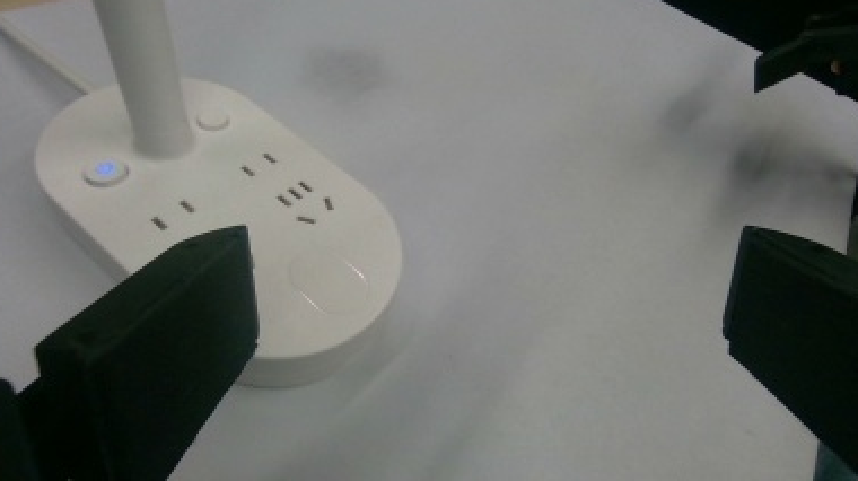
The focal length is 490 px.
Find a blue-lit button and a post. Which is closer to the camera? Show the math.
Blue-lit button: pixel (104, 172), depth ≈ 20.4 cm
Post: pixel (136, 41), depth ≈ 17.5 cm
Depths: 17.5 < 20.4
Closer to the camera: post
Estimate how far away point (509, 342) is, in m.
0.233
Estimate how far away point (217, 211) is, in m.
0.206
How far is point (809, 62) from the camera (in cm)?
32.1
